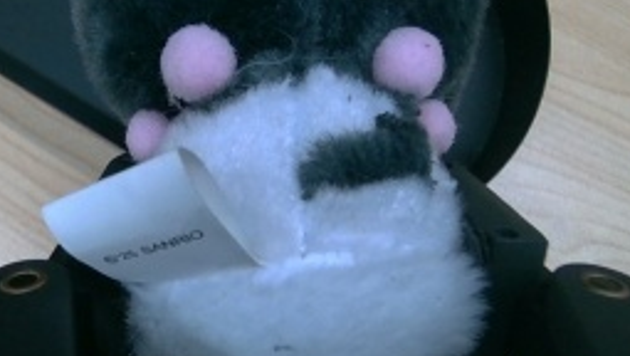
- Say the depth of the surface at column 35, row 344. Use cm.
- 5.7 cm
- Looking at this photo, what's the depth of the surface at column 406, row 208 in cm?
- 6.5 cm
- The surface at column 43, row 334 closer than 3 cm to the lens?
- no
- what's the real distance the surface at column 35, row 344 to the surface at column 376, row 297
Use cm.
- 3.9 cm
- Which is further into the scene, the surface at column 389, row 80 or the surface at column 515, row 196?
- the surface at column 515, row 196
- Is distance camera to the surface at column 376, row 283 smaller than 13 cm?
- yes
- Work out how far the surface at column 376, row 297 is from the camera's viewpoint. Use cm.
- 6.4 cm
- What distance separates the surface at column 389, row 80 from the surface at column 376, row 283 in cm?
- 2.5 cm
